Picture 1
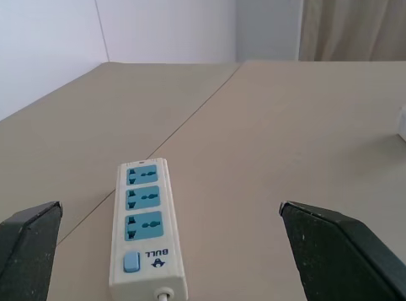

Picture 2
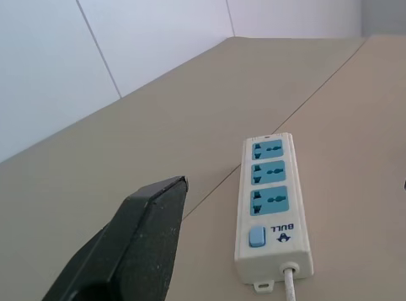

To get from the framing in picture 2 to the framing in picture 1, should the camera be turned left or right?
right
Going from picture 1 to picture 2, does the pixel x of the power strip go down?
no
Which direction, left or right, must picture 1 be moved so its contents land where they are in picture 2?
right
